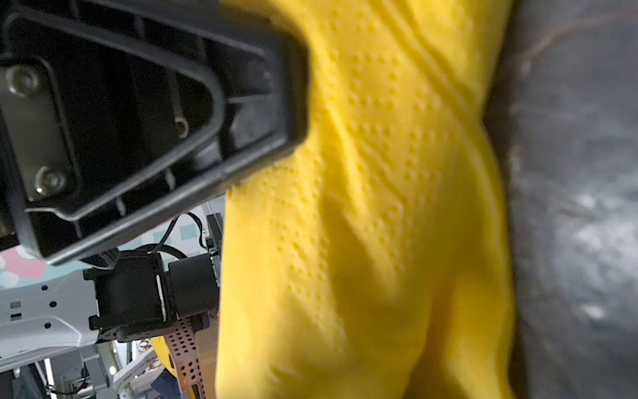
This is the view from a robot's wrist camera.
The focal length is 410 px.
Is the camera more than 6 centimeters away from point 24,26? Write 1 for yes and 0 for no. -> 1
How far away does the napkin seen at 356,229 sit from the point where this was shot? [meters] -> 0.058 meters
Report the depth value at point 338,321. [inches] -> 2.4 inches
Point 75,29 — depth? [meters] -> 0.071 meters
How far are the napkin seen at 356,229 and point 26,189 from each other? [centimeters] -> 7.9 centimeters
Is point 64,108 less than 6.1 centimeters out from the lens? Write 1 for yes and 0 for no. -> 0
